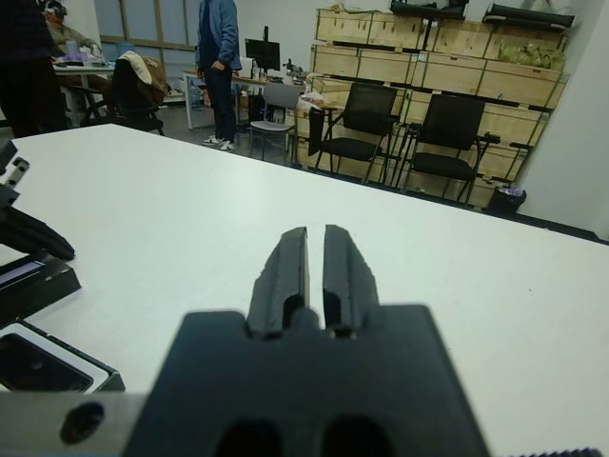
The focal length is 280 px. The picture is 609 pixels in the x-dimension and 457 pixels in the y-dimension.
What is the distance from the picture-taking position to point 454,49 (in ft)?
7.080

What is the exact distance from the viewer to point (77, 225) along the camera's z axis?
1.203 ft

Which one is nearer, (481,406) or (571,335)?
(481,406)

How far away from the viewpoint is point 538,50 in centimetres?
196.9

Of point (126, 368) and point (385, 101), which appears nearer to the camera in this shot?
point (126, 368)

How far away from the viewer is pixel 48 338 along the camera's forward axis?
202 mm

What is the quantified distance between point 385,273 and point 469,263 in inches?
5.32

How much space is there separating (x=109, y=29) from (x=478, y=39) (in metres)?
4.326

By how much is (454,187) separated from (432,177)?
0.662ft

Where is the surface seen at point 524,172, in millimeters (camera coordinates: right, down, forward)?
(1675, -570, 2233)

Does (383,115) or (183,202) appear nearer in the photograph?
(183,202)

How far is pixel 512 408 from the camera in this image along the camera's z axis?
8.63 inches

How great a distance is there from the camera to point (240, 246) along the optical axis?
36.7cm

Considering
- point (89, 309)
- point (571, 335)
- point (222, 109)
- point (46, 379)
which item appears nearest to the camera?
point (46, 379)

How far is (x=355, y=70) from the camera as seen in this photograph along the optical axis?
96.78 inches

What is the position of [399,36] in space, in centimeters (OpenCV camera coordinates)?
(68.6, -167.5, 226.2)

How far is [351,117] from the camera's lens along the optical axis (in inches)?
91.86

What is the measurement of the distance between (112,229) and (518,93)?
105.59 inches

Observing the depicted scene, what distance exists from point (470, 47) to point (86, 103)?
328.1cm

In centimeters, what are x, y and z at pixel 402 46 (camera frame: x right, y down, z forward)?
(71.5, -161.3, 228.5)

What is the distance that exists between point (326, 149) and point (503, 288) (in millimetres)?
2052

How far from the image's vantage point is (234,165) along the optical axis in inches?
25.25

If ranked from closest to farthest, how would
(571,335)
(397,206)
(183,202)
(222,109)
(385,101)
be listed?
(571,335) < (183,202) < (397,206) < (385,101) < (222,109)
